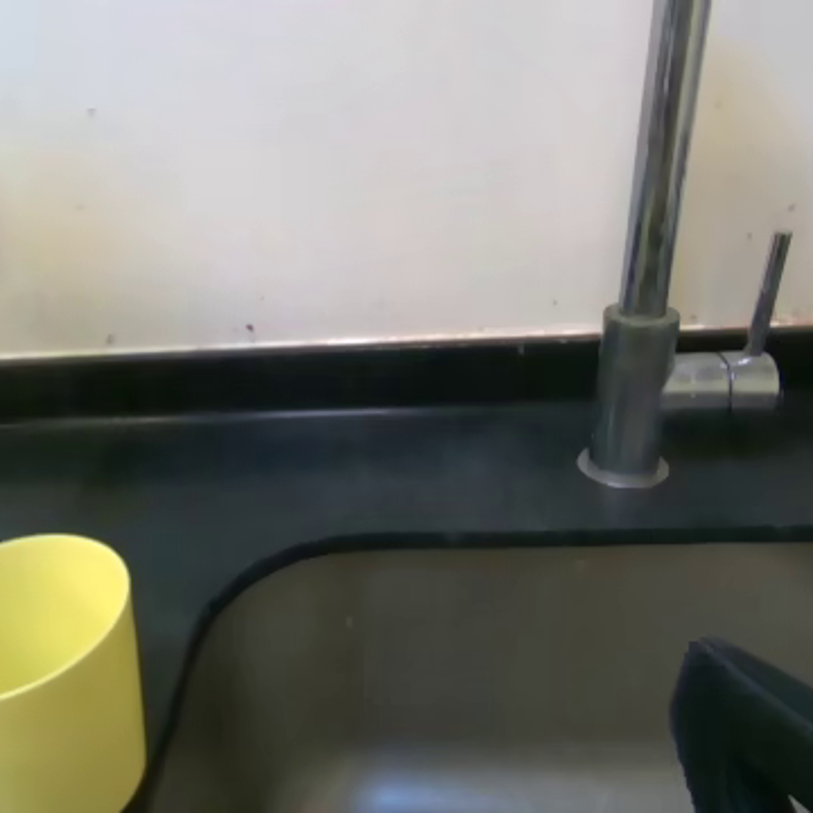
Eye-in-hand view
Q: To tow the yellow cup @ (35, 597) over to the thin lever handle @ (782, 235), which way should the robot drag it, left or right?
A: right B: left
A: A
Q: If the thin lever handle @ (782, 235) were moved to the other side of the yellow cup @ (35, 597), which way would it travel in the picture, left or right?
A: left B: right
A: A
Q: Is the right half of the image free of the faucet @ (651, 380)?
A: no B: yes
A: A
